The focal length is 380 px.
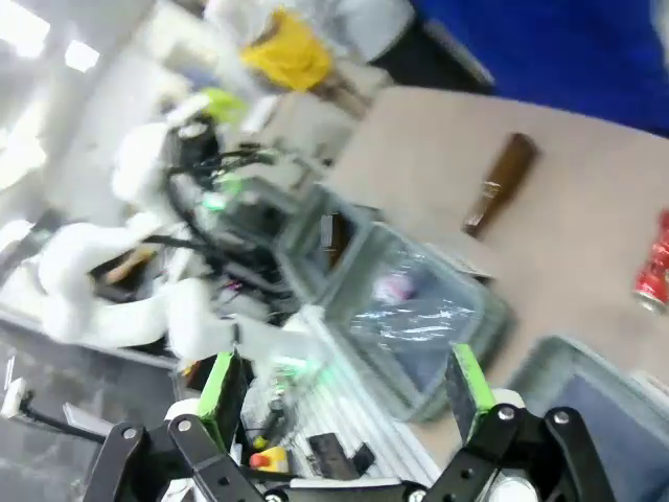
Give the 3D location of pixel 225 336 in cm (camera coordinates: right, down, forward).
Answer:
(-27.7, 19.4, 92.0)

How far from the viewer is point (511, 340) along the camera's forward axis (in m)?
0.49

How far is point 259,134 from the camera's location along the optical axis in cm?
232.6

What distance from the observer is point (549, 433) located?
0.08 metres

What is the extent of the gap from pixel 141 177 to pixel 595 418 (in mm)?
839

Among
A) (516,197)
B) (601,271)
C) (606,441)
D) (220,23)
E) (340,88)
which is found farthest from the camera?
(340,88)

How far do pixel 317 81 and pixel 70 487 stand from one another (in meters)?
4.32

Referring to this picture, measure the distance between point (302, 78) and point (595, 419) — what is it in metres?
2.54

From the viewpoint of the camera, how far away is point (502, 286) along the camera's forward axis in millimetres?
536

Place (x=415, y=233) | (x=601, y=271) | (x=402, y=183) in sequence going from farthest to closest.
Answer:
(x=402, y=183)
(x=415, y=233)
(x=601, y=271)

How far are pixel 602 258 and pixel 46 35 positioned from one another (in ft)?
13.01

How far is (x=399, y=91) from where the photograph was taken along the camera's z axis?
0.99 meters

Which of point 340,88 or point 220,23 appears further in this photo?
point 340,88

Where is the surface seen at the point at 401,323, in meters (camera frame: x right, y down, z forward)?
(0.117, 0.112, 0.649)

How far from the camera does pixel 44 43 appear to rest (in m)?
2.27

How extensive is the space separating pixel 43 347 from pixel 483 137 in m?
4.42

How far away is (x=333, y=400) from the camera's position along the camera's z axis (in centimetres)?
91.8

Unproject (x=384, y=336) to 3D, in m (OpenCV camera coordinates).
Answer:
(0.089, 0.138, 0.668)

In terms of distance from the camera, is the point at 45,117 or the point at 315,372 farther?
the point at 45,117

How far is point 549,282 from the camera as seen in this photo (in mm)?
476

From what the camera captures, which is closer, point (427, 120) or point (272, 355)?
point (427, 120)

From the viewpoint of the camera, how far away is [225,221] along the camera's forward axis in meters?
2.30

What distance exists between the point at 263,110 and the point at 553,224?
2.41 meters
